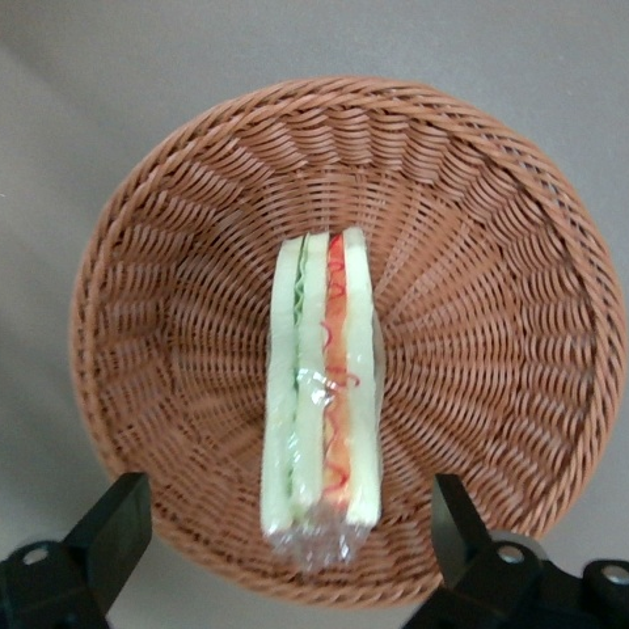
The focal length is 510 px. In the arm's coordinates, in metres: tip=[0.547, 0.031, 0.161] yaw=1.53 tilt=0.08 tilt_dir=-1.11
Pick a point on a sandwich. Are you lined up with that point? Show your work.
Sandwich: at (323, 392)
Spot straight below the gripper: (313, 412)
Gap right in the picture ≈ 0.004 m
Gap up in the picture ≈ 0.007 m
Picture right, in the arm's axes = (cos(yaw), sin(yaw)) = (cos(1.53), sin(1.53)) = (0.041, 0.999)
Picture up, in the arm's axes = (-sin(yaw), cos(yaw)) = (-0.999, 0.041)
Move = gap right × picture right + gap up × picture up = 0.004 × (0.041, 0.999) + 0.007 × (-0.999, 0.041) = (-0.007, 0.004) m
Goal = tip + move = (0.547, 0.031) + (-0.007, 0.004) = (0.540, 0.035) m
Distance to move = √((-0.007)² + 0.004²) = 0.008 m
Lined up (within 0.02 m)? 0.008 < 0.02, so yes
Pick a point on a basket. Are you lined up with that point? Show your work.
Basket: at (172, 262)
Spot straight below the gripper: (313, 412)
Gap right in the picture ≈ -0.092 m
Gap up in the picture ≈ 0.059 m
Picture right, in the arm's axes = (cos(yaw), sin(yaw)) = (cos(1.53), sin(1.53)) = (0.041, 0.999)
Picture up, in the arm's axes = (-sin(yaw), cos(yaw)) = (-0.999, 0.041)
Move = gap right × picture right + gap up × picture up = -0.092 × (0.041, 0.999) + 0.059 × (-0.999, 0.041) = (-0.063, -0.089) m
Goal = tip + move = (0.547, 0.031) + (-0.063, -0.089) = (0.484, -0.058) m
Distance to move = √((-0.063)² + (-0.089)²) = 0.109 m
Lined up (within 0.02 m)? 0.109 ≥ 0.02, so no
